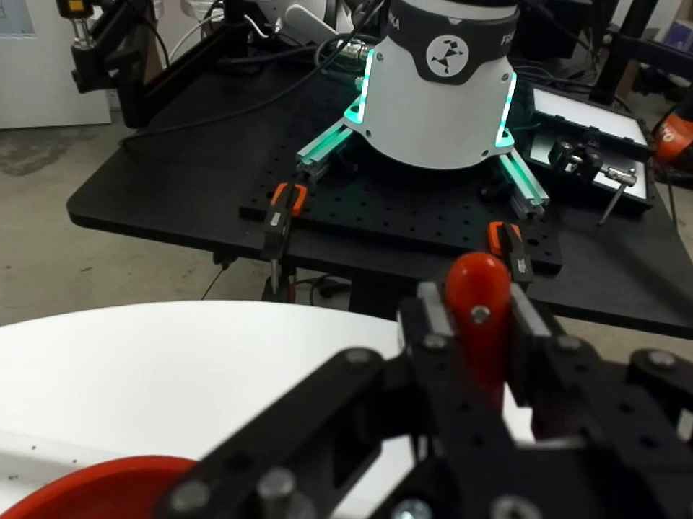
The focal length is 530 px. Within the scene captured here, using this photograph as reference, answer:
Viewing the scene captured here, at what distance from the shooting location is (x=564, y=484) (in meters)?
0.085

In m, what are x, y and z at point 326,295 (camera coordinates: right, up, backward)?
(-0.052, -0.096, -1.403)

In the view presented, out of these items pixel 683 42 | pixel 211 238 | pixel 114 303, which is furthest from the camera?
pixel 683 42

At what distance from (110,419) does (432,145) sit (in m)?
0.361

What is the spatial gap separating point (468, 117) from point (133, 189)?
1.092 feet

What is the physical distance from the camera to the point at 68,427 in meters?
0.349

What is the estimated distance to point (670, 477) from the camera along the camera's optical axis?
7.5 cm

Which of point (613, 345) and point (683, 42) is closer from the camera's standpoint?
point (613, 345)

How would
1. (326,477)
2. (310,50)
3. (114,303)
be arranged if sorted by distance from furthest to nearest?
1. (114,303)
2. (310,50)
3. (326,477)

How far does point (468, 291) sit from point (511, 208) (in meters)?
0.408

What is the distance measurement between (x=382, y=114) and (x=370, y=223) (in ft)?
0.378

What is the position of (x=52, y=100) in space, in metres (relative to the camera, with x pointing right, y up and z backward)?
(-1.022, 0.555, -1.890)

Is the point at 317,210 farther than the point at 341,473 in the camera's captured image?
Yes

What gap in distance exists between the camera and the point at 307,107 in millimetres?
662

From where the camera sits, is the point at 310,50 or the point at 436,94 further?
the point at 310,50

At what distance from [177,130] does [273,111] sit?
122 millimetres

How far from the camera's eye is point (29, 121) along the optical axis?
191.6 centimetres

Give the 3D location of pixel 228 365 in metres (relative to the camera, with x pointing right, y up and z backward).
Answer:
(-0.086, -0.078, -0.393)

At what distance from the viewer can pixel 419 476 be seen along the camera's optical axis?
0.090m

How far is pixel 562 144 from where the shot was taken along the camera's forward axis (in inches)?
20.69

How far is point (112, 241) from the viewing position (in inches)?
59.63

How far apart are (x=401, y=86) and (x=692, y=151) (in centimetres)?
220.1

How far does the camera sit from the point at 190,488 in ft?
0.275
